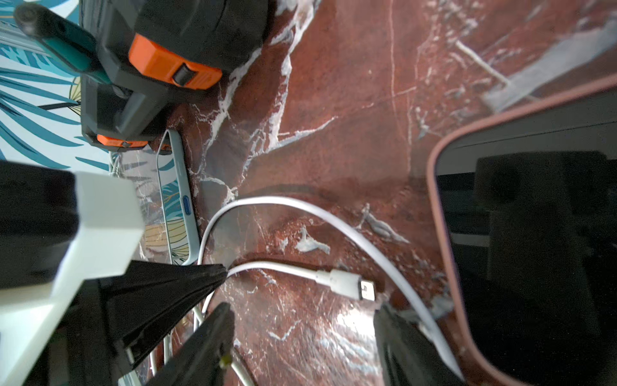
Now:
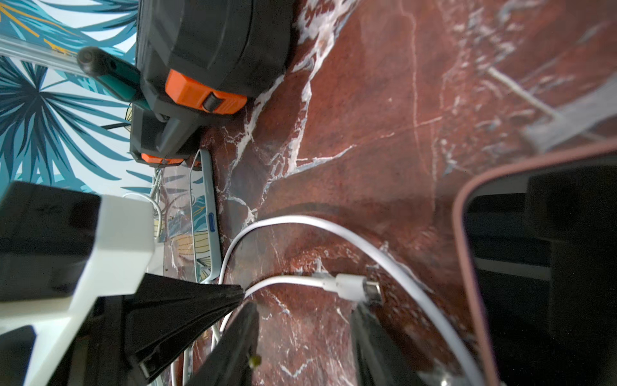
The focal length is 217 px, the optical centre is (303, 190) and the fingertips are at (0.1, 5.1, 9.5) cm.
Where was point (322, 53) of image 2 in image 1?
[301, 25]
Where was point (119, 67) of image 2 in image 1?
[69, 30]
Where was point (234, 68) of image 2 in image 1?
[209, 37]
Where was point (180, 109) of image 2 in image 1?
[146, 82]
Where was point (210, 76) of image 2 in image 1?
[182, 45]
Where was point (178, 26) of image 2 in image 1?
out of view
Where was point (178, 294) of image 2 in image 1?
[160, 277]
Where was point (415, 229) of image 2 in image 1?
[393, 189]
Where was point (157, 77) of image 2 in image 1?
[119, 44]
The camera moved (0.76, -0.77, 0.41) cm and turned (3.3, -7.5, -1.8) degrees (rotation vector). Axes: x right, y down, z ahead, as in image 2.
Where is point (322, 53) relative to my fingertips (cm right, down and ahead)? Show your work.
Match in image 1: (301, 25)
Lens distortion: small
With the camera's turn undone = (301, 25) rotated by (-3.3, 7.5, 1.8) degrees = (334, 43)
Shift in x = 334 - 322 = 12 px
Pixels from centre = 334 - 303 = 31 px
Depth = (focal length * move right - pixels from centre * move ahead) / shift = (217 * 0.76 - 31 * 0.41) / 12 = (164.92 - 12.71) / 12 = 152.21 / 12 = 12.7 cm
Right of the camera ≈ 1.1 cm
Down from the camera ≈ -7.5 cm
Offset = (right, down, depth) - fingertips = (1.1, -7.5, 12.7) - (0.1, 5.1, 9.5) = (1.0, -12.6, 3.2) cm
Would closing now pinch that exact spot? no
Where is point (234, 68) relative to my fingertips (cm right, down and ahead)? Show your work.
Match in image 1: (209, 37)
Lens distortion: small
With the camera's turn undone = (209, 37) rotated by (-3.3, 7.5, 1.8) degrees = (248, 59)
Shift in x = 248 - 234 = 14 px
Pixels from centre = 248 - 303 = -55 px
Depth = (focal length * move right - pixels from centre * move ahead) / shift = (217 * 0.76 - (-55) * 0.41) / 14 = (164.92 - (-22.55)) / 14 = 187.47 / 14 = 13.4 cm
Right of the camera ≈ -4.3 cm
Down from the camera ≈ -7.0 cm
Offset = (right, down, depth) - fingertips = (-4.3, -7.0, 13.4) - (0.1, 5.1, 9.5) = (-4.4, -12.1, 3.9) cm
Would closing now pinch that exact spot? no
